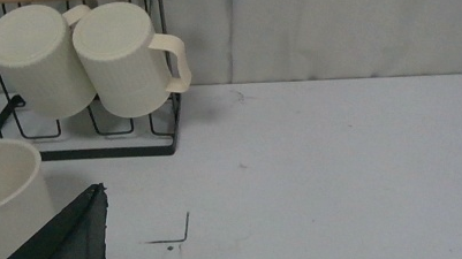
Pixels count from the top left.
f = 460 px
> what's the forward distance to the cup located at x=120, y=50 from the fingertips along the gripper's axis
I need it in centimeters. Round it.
30
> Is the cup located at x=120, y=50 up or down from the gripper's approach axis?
down
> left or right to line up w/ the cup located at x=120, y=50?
left
